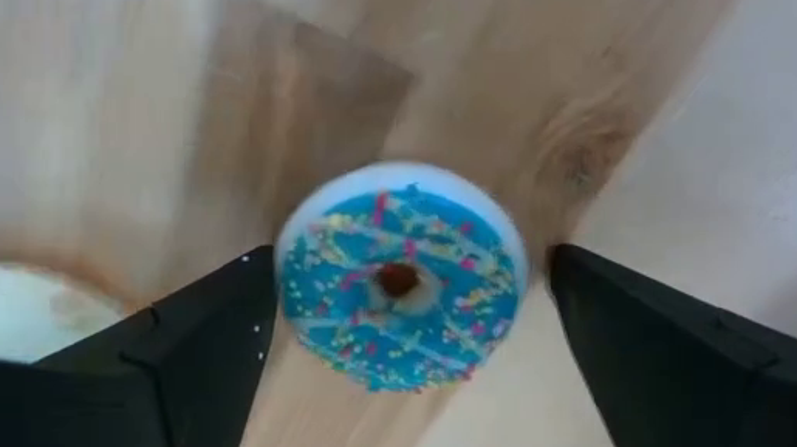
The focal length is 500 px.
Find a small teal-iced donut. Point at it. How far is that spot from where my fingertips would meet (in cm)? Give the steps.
Where the fingertips would meet: at (421, 270), depth ≈ 11.0 cm
Small teal-iced donut: at (400, 255), depth ≈ 8.7 cm
Ahead = object depth − fingertip depth = 8.7 − 11.0 = -2.3 cm
Right of the fingertips ≈ -0.6 cm
Down from the fingertips ≈ -0.6 cm
Straight-line distance = √(ahead² + right² + down²) = √((-2.3)² + (-0.6)² + (-0.6)²) = 2.5 cm
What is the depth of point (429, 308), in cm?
9.2
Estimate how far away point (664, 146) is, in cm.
9.3
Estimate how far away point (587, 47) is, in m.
0.087
